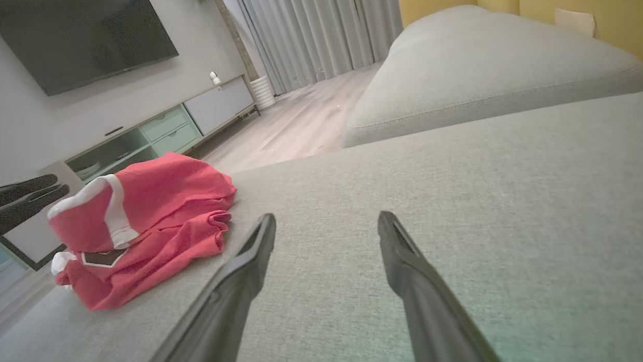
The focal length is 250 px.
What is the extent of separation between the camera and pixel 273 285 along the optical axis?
187 millimetres

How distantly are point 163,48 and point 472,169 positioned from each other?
3035mm

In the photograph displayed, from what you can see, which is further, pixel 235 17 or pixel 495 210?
pixel 235 17

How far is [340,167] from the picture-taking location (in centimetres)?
32.3

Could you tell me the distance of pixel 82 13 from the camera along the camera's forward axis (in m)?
1.888

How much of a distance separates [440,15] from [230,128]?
2.423 meters

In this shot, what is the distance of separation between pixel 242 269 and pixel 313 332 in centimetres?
9.4

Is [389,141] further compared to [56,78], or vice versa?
[56,78]

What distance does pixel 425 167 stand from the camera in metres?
0.246

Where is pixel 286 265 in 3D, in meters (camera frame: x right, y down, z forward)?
(-0.029, 0.068, 0.201)

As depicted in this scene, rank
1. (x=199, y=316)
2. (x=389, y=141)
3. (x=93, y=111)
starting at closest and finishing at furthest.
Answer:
(x=199, y=316)
(x=389, y=141)
(x=93, y=111)

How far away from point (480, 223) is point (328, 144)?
137.0cm

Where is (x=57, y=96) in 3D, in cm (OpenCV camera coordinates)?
(-186.1, -59.6, 175.9)

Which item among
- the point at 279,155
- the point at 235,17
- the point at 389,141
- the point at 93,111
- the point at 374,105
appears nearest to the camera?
the point at 389,141

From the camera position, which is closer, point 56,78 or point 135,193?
point 135,193

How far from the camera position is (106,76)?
2004 mm

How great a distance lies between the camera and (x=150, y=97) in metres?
2.374

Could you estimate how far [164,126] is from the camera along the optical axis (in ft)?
6.817

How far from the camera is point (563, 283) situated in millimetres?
117

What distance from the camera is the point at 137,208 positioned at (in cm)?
27.6

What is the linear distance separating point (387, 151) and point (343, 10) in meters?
3.607

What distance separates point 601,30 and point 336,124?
133.9 centimetres

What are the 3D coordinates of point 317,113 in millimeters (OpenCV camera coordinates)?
(-37, -568, 2213)
